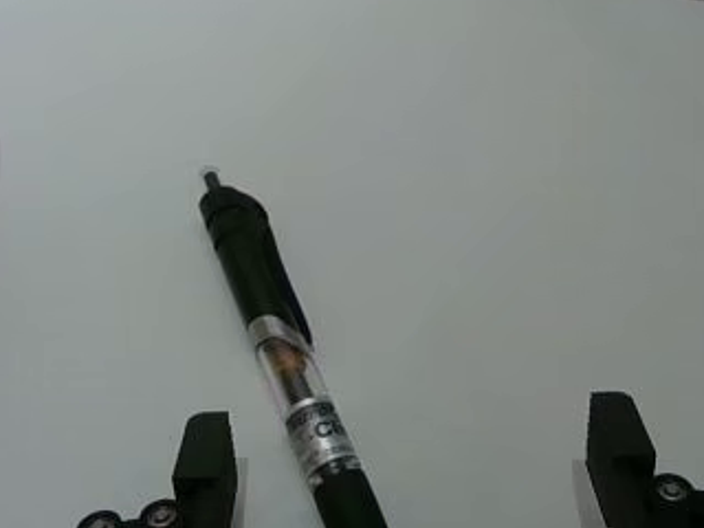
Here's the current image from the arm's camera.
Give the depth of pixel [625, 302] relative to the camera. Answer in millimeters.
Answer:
around 254 millimeters
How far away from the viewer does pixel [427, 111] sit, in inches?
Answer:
around 11.6 inches
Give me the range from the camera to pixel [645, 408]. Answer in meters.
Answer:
around 0.233 meters
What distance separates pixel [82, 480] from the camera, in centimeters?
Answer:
around 20.4 centimeters
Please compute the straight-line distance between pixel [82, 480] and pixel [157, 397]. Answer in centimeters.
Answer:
around 2.6 centimeters
